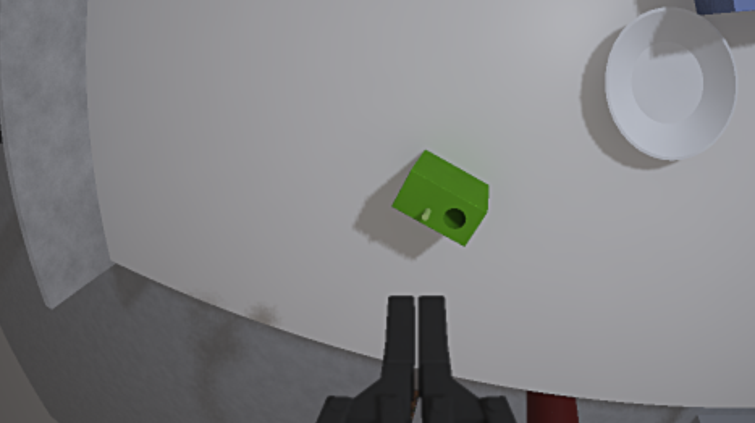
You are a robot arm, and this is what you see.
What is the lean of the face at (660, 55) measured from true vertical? 90°
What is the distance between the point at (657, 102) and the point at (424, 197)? 24 cm
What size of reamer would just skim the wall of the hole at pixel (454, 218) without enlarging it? 2 cm
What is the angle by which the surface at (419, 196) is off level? 0°
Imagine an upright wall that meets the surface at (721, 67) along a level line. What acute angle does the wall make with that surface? 55°
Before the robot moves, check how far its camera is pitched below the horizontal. 62°
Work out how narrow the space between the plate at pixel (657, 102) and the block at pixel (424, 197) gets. 13 cm
